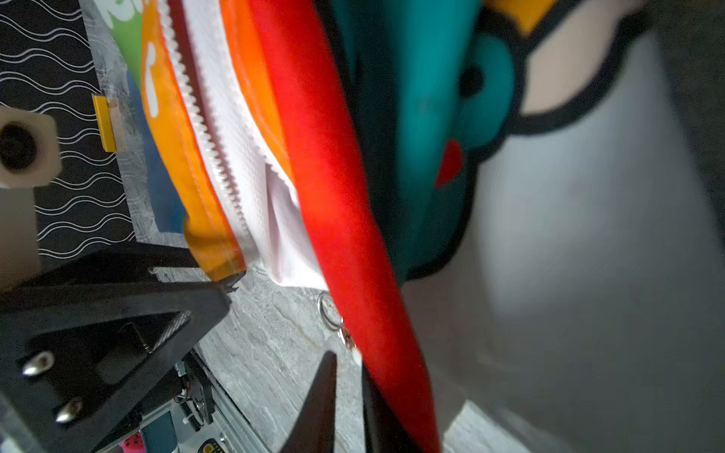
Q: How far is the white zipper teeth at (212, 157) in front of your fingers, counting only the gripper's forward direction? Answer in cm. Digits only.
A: 4.7
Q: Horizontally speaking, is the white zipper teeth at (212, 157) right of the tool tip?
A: nope
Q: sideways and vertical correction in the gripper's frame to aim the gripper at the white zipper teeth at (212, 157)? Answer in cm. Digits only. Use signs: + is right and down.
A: [-5.7, -6.1]
